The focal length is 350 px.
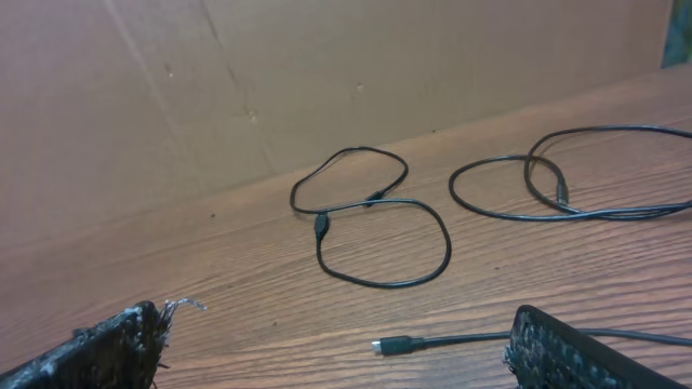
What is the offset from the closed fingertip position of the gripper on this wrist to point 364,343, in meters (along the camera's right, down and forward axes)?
(0.019, 0.091, 0.198)

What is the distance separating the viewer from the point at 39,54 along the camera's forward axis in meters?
0.564

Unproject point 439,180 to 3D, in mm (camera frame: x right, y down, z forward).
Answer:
(130, -16, 472)

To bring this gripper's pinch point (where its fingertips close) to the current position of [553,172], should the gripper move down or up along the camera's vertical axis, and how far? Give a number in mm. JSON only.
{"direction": "up", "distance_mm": 59}

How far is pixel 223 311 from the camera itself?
378 millimetres

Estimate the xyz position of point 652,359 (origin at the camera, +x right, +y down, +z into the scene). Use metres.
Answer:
(0.196, 0.105, 0.220)

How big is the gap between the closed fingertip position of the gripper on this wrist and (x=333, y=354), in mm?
222

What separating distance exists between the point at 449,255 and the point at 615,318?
5.32 inches

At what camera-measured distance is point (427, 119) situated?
606 mm

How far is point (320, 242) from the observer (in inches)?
17.04

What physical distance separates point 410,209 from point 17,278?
693mm

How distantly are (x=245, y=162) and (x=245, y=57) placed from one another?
0.610ft

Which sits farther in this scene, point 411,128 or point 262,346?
point 411,128

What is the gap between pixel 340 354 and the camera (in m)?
0.291

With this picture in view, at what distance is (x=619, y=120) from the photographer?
18.39 inches

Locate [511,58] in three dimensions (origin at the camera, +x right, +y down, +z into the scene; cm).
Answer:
(26.9, -21.3, 55.5)

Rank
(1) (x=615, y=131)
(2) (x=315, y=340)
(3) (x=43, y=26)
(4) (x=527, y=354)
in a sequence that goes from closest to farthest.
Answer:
(4) (x=527, y=354) → (2) (x=315, y=340) → (1) (x=615, y=131) → (3) (x=43, y=26)

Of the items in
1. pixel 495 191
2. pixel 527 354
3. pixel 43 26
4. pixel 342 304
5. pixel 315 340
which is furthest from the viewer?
pixel 43 26

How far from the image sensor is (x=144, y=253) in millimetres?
550

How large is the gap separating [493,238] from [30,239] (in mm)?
910

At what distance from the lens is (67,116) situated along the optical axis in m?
0.613

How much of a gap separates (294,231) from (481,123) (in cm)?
35.8

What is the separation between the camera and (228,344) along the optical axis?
0.337 m

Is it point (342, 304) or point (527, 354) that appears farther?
point (342, 304)

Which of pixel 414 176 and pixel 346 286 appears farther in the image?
pixel 414 176

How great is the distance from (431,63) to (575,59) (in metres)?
0.228

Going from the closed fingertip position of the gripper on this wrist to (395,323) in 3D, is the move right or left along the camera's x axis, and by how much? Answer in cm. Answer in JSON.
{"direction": "right", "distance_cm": 4.5}
